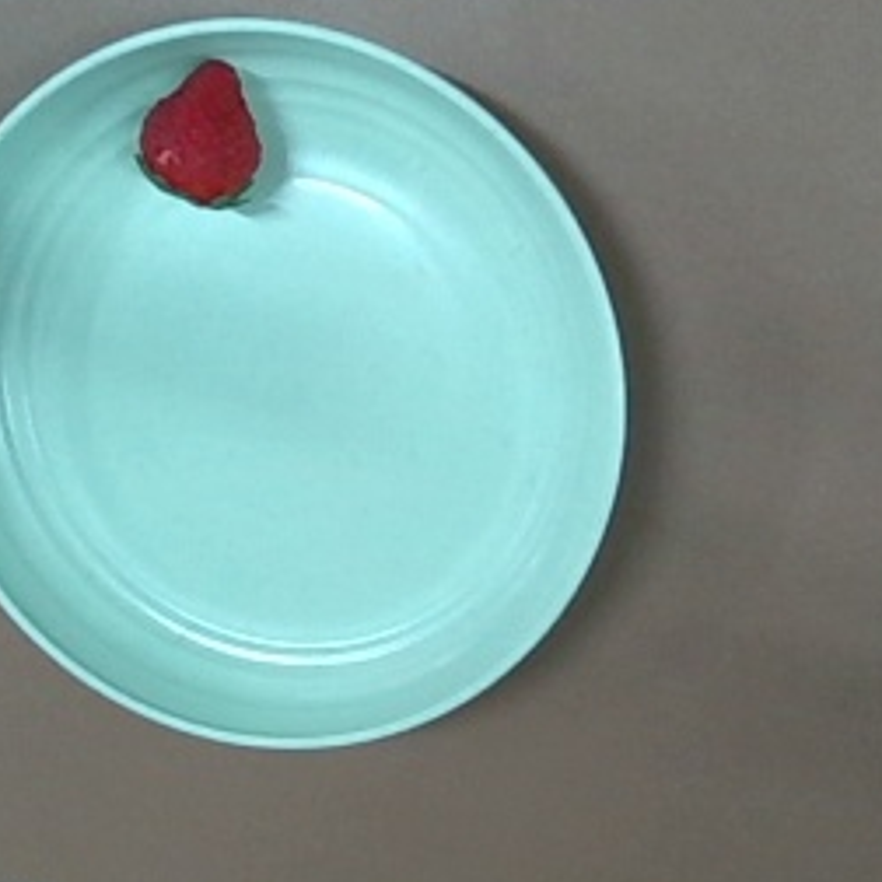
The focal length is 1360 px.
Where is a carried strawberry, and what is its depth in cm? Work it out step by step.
Pixel: (197, 138)
Edge pixels: (163, 188), (247, 103)
Span in pixels = sqrt((247 - 163)^2 + (188 - 103)^2) = 120 px
Real span: about 3.1 cm
Distance from the camera = focal length * real span / span in pixels = 1360 * 3.1 / 120 = 35.1 cm
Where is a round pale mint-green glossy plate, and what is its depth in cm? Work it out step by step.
Pixel: (274, 453)
Edge pixels: (269, 22), (269, 743)
Span in pixels = 743 - 22 = 721 px
Real span: about 19.8 cm
Distance from the camera = focal length * real span / span in pixels = 1360 * 19.8 / 721 = 37.3 cm
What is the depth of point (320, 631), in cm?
39.7
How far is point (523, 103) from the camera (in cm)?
36.2
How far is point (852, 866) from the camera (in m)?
0.398
